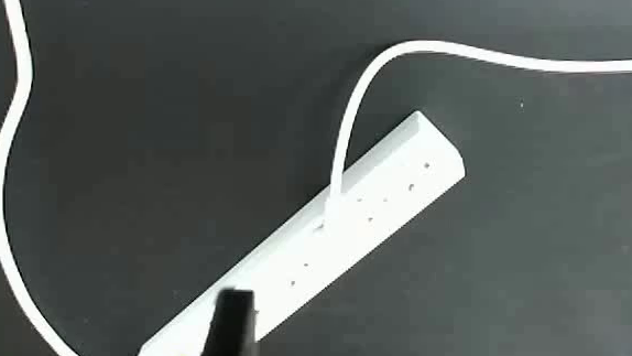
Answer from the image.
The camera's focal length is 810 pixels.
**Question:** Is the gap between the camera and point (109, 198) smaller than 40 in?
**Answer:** yes

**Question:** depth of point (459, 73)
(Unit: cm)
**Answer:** 59.2 cm

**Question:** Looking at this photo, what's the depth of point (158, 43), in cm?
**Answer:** 58.4 cm

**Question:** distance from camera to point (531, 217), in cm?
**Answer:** 64.5 cm

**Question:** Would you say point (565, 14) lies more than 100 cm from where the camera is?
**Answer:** no

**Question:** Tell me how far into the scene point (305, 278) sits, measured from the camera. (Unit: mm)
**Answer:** 641 mm

